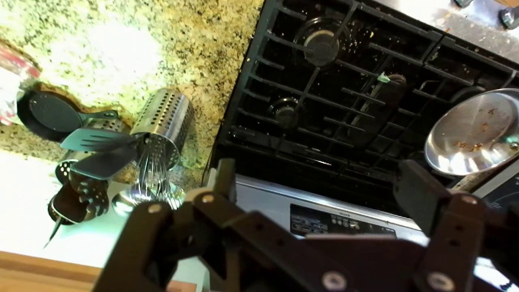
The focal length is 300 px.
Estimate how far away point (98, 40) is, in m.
0.682
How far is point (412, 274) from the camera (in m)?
0.076
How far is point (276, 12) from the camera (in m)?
0.617
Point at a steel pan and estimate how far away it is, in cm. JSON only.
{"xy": [466, 137], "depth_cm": 80.7}
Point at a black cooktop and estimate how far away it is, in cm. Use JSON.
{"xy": [336, 93], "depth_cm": 74.1}
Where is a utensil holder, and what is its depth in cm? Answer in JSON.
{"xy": [166, 114], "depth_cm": 68.2}
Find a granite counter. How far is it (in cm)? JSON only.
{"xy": [203, 40], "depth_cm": 67.7}
